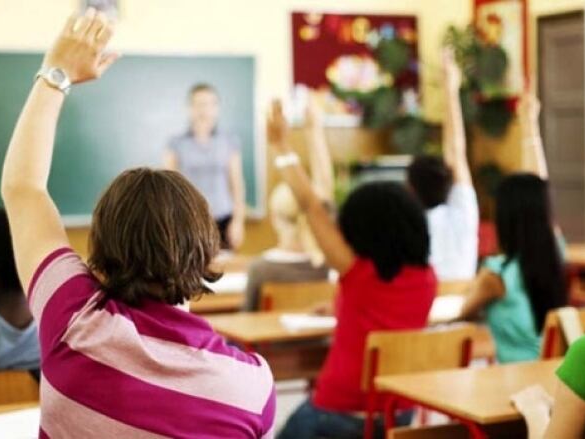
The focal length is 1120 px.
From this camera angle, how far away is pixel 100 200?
1.83 metres

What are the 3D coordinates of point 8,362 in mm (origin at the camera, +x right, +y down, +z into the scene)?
(-785, 395, 3067)

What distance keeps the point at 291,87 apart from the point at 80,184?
6.31ft

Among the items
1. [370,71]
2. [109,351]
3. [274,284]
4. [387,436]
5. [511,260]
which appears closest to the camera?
[109,351]

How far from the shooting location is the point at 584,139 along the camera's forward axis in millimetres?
8302

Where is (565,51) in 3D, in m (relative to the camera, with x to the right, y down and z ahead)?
(2.04, -1.26, 8.40)

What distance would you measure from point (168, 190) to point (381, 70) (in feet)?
25.5

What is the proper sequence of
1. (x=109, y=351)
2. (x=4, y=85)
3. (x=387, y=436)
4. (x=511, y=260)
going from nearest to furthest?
(x=109, y=351) → (x=387, y=436) → (x=511, y=260) → (x=4, y=85)

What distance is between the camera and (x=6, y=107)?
7827 millimetres

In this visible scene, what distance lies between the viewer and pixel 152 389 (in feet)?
5.79

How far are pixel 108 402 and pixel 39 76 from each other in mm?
583

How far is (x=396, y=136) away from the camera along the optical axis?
9186mm

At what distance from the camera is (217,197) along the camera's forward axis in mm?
8341

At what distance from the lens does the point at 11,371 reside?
298cm

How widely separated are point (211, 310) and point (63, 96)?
11.7 feet

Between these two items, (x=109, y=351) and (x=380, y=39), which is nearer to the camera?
(x=109, y=351)

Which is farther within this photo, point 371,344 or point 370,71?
point 370,71

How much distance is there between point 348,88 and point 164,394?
7644 millimetres

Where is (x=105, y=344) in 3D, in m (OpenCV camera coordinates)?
(-0.29, 0.20, 1.74)

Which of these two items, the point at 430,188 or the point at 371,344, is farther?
the point at 430,188

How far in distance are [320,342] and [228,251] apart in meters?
3.03

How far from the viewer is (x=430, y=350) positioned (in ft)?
11.9

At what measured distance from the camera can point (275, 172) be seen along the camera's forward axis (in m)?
8.98
